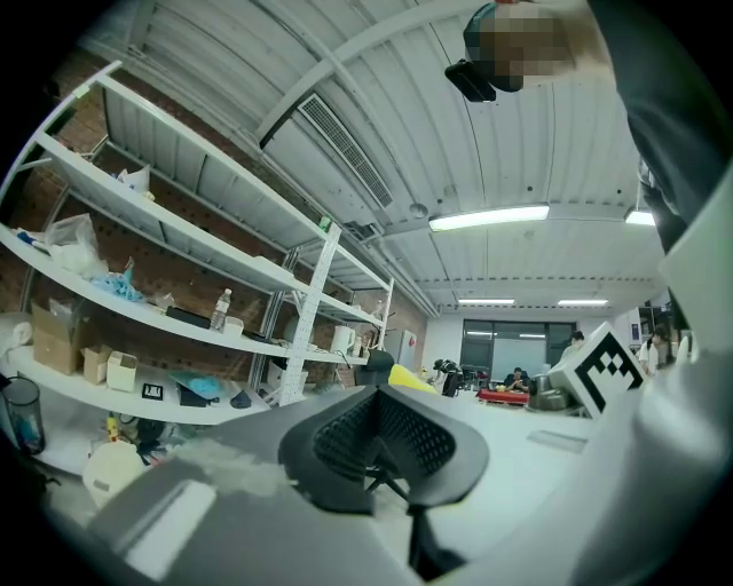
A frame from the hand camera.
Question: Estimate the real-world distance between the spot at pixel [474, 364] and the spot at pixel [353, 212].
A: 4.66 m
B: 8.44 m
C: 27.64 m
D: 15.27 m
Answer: A

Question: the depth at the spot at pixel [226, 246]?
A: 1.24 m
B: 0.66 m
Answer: B

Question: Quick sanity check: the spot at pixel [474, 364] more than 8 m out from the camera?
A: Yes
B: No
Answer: B

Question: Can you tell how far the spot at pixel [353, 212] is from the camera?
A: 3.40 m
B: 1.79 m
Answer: B

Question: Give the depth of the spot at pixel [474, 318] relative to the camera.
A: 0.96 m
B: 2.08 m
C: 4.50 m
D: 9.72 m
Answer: C

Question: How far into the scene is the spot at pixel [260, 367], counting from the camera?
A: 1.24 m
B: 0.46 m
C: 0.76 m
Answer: A

